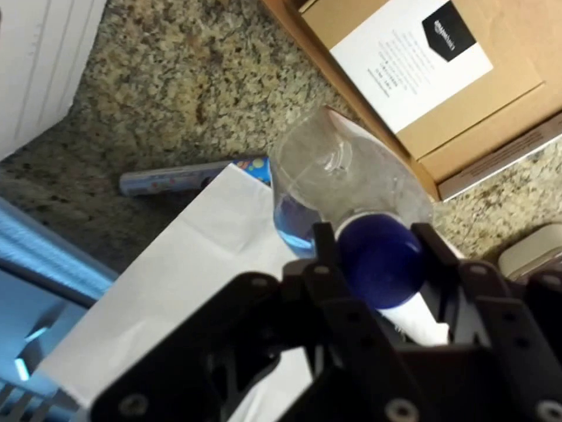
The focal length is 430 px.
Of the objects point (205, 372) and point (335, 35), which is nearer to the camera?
point (205, 372)

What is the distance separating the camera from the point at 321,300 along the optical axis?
0.107 meters

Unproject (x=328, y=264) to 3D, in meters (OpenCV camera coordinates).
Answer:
(0.015, 0.017, 0.132)

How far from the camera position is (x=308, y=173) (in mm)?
203

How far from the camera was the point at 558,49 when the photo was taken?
46.0 cm

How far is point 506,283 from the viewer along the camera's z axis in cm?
12.3

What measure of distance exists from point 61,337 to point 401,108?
1.992 ft

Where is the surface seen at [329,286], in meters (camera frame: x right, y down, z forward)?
(0.014, 0.021, 0.119)

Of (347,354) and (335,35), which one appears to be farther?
(335,35)

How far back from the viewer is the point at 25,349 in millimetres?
718

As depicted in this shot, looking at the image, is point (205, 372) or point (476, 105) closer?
point (205, 372)

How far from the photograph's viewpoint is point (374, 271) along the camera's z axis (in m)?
0.148

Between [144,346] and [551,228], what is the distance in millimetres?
553

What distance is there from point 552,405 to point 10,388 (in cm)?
96.0

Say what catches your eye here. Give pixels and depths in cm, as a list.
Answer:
- shallow brown carton [553, 35]: 45.3 cm
- bottle [336, 170]: 19.7 cm

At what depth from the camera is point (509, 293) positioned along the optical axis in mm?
116

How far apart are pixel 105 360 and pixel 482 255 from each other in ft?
1.788

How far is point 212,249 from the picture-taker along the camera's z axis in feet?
1.465
